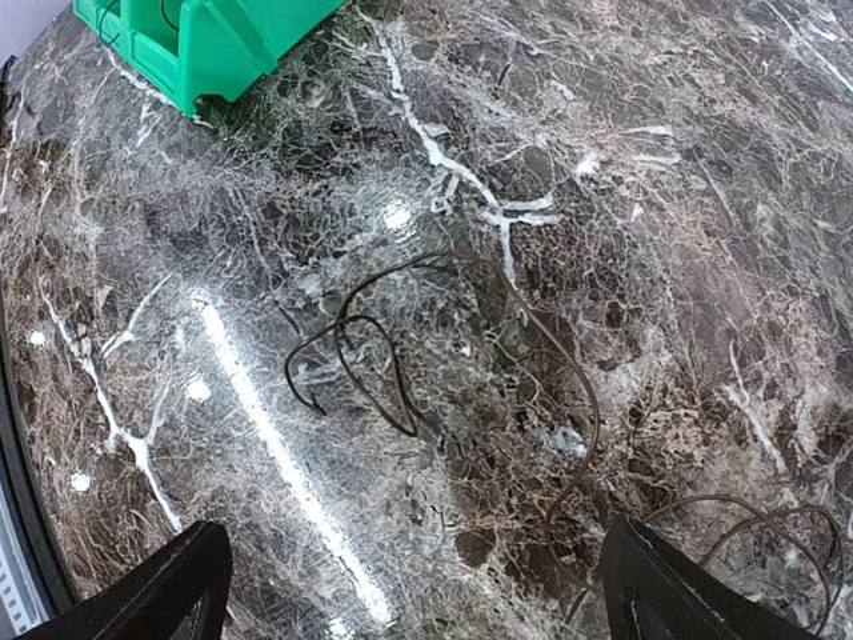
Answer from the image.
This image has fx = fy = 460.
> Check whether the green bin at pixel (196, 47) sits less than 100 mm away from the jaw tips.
no
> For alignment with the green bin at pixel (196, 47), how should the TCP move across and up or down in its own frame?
left: 117 mm, up: 135 mm
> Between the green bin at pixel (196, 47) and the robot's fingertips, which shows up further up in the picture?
the green bin at pixel (196, 47)
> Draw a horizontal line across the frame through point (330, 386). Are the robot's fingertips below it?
yes
